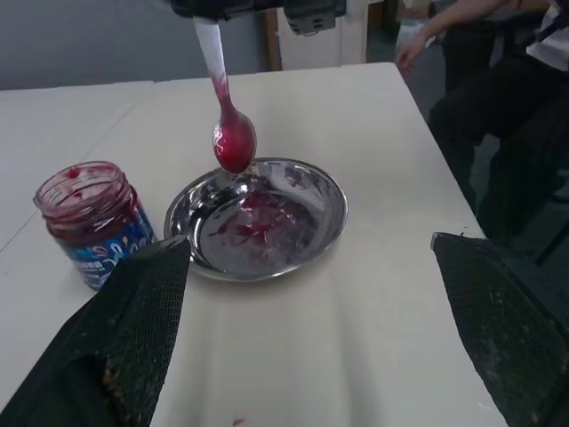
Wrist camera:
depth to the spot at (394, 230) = 27.5 cm
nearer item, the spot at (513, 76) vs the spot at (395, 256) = the spot at (395, 256)
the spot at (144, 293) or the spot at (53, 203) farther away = the spot at (53, 203)
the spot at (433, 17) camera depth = 92.2 cm
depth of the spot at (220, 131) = 21.9 cm
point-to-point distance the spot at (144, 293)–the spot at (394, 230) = 23.4 cm
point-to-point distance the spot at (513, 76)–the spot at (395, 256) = 89.1 cm
